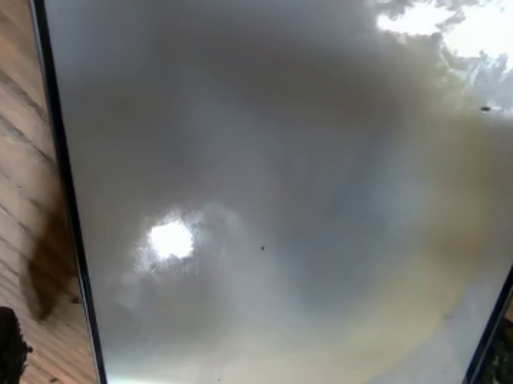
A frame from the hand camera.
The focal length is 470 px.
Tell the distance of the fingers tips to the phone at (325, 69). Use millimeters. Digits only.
56
